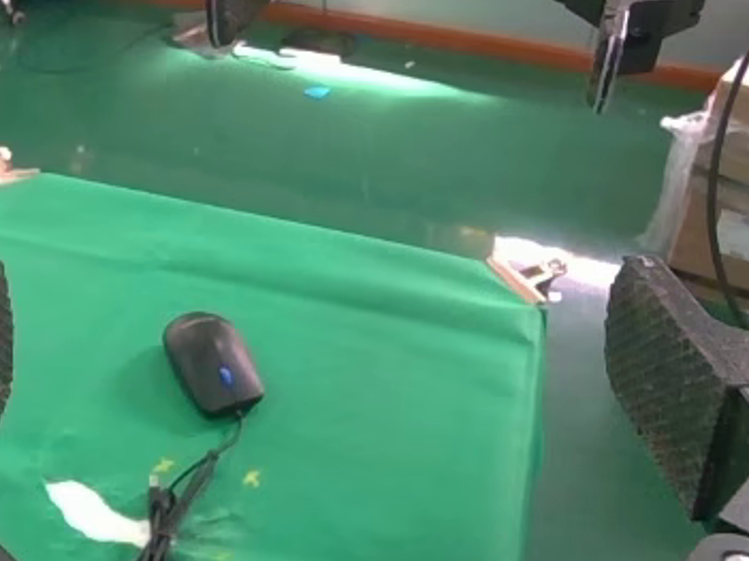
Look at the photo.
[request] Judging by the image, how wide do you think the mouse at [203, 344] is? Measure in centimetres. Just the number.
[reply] 5.7
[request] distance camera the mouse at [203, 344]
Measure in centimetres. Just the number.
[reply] 72.3
